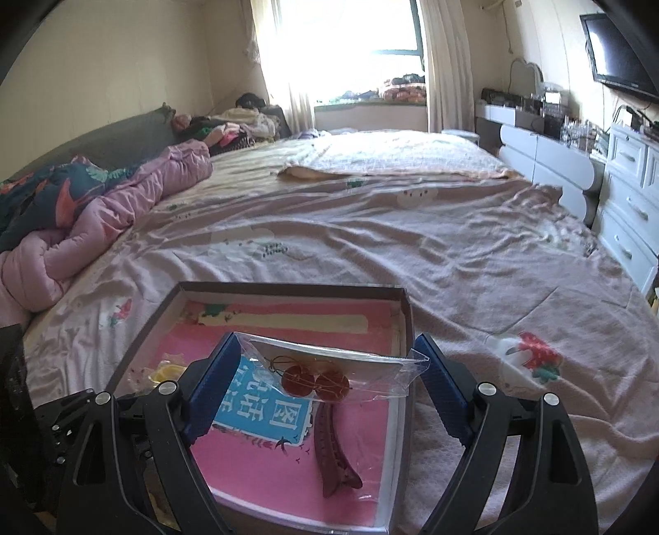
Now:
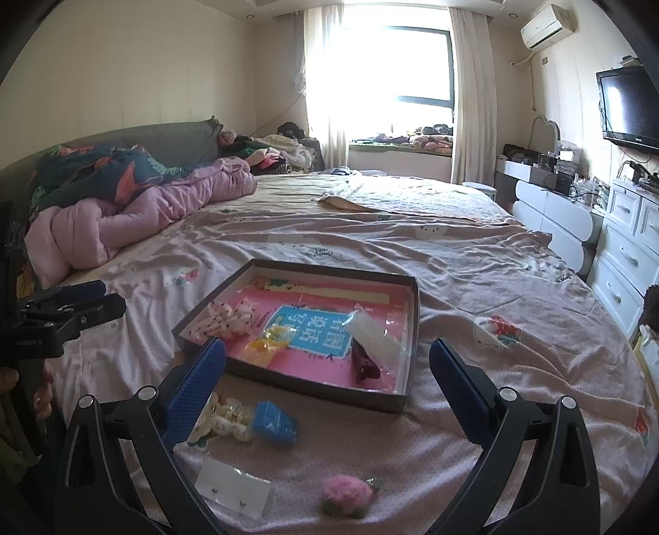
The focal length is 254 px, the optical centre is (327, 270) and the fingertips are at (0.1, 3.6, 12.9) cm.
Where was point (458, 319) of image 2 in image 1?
[476, 358]
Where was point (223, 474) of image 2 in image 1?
out of view
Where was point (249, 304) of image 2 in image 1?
[177, 352]
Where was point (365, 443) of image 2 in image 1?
out of view
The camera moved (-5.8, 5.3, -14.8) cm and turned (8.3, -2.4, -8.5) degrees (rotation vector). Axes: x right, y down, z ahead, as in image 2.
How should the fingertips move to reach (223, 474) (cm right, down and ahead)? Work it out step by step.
Same point in image 1: out of view, so can't triangulate
Estimated depth: about 15.0 cm
Right of the camera: about -8.9 cm
Down from the camera: about 17.6 cm
From the fingertips = (right, down, depth) - fingertips = (-8.9, 17.6, 15.0) - (0.1, 3.6, 12.9) = (-9.0, 14.0, 2.1) cm
Is that point where the fingertips would close? no
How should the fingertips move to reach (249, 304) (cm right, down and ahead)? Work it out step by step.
Same point in image 1: (177, 352)
Lens distortion: too large to triangulate
Estimated depth: about 36.0 cm
Right of the camera: about -11.5 cm
Down from the camera: about 5.0 cm
From the fingertips = (right, down, depth) - fingertips = (-11.5, 5.0, 36.0) - (0.1, 3.6, 12.9) = (-11.6, 1.4, 23.1) cm
Is that point where the fingertips would close? no
